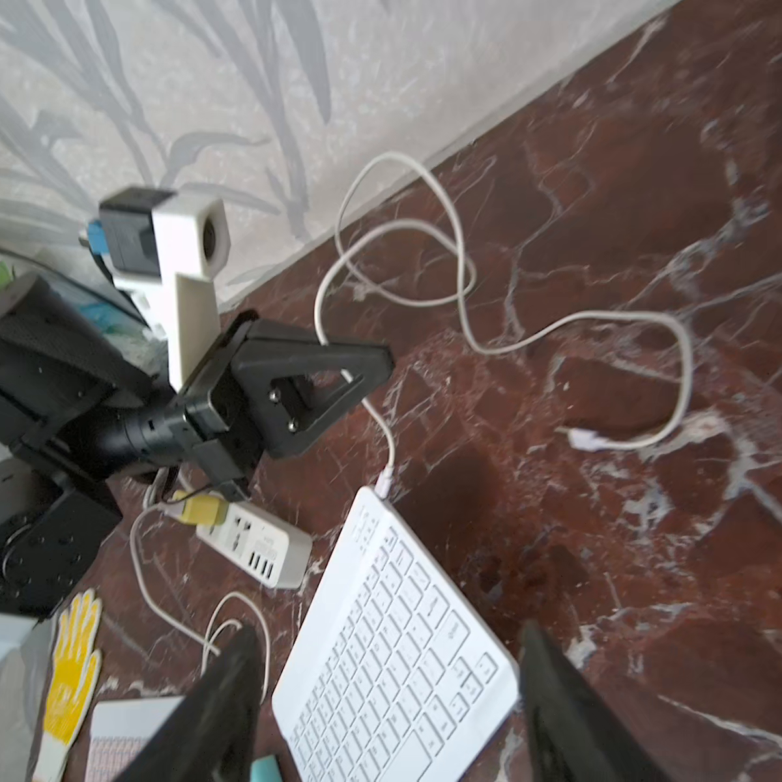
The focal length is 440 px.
> Is the white keyboard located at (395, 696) less than 10 centimetres from the gripper's fingertips? Return a boolean.
False
> teleop check: sideways distance from claw to the white power strip? (Unit: centimetres) Round it.
From here, 13 centimetres to the left.
> How far forward along the approach axis does the white power strip sit relative to the gripper's fingertips? (Unit: centimetres) Round it.
27 centimetres.
